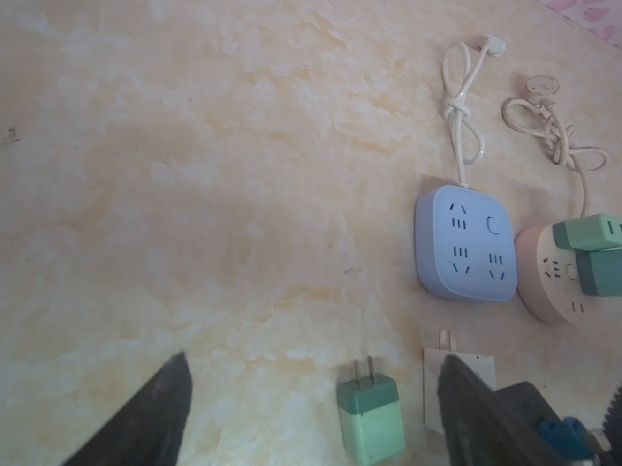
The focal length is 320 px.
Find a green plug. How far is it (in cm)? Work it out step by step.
Location: (366, 396)
Endpoints: (340, 415), (399, 407)
Apparent size = √((399 − 340)² + (415 − 407)²) = 60 px
Physical size ≈ 4.4 cm
Depth = focal length × physical size ÷ apparent size = 320 × 4.4 ÷ 60 = 23.5 cm
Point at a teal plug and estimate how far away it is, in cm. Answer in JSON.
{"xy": [612, 271], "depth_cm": 30.8}
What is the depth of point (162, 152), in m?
0.250
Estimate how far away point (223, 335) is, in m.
0.229
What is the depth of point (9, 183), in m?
0.210
